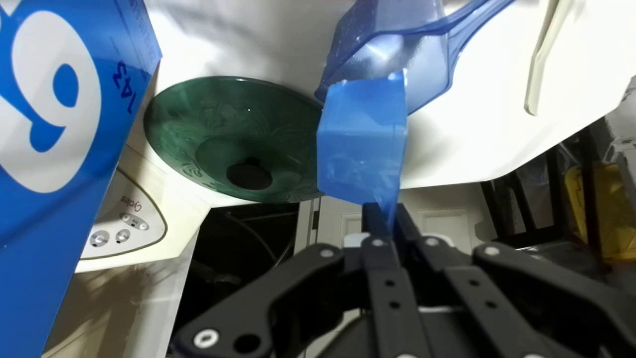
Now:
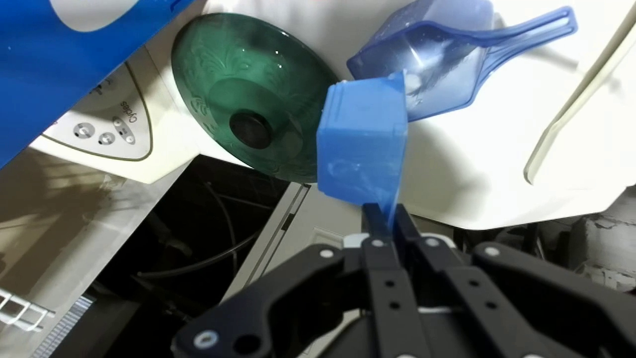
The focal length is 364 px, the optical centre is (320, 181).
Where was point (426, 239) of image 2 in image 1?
on the gripper
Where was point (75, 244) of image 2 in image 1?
[136, 329]
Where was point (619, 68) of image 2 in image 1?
out of view
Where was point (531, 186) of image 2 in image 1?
[534, 117]
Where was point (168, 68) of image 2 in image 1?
[148, 148]
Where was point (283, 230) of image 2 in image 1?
[315, 230]
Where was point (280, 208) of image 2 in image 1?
[303, 209]
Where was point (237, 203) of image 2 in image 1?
[262, 220]
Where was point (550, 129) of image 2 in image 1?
[535, 60]
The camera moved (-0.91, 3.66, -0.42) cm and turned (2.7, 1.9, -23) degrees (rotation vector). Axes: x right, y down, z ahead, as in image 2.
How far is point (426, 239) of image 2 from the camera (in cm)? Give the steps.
Match in image 1: it moves with the camera, so can't triangulate
Estimated depth ≈ 12.9 cm
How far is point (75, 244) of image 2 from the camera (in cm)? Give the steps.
Match in image 1: (136, 329)
Lens distortion: small
Without the rotation = (136, 329) rotated by (-2.7, -1.9, 23) degrees = (69, 262)
Disparity in y = 262 - 244 = 18 px
Pixels from centre = 262 - 181 = 81 px
Depth = (focal length · move down - pixels from centre · move ahead) / disparity = (364 · 3.66 - 81 · (-0.42)) / 18 = (1332.24 - (-34.02)) / 18 = 1366.26 / 18 = 75.9 cm
